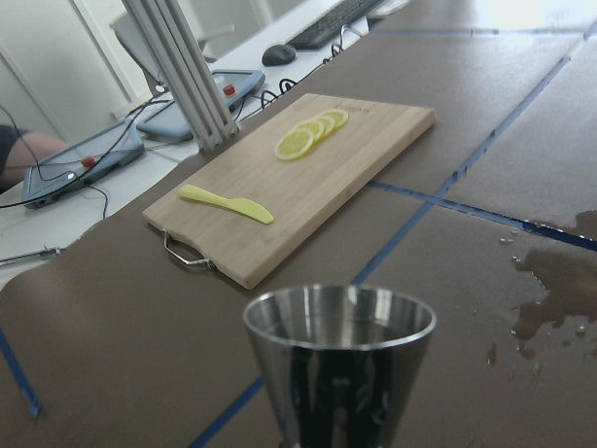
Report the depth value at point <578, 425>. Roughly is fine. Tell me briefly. Around 27 cm.
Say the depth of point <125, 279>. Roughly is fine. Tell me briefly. Point <125, 279> sits about 52 cm away.
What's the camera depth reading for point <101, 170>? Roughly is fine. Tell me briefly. About 102 cm.
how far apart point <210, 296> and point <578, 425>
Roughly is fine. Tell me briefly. They're about 32 cm apart.
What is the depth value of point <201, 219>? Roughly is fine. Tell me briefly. The depth is 54 cm.
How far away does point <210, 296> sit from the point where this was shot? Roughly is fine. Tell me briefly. Maybe 46 cm.
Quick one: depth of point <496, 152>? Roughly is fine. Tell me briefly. Somewhere near 49 cm.
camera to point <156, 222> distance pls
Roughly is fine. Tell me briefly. That's 57 cm.
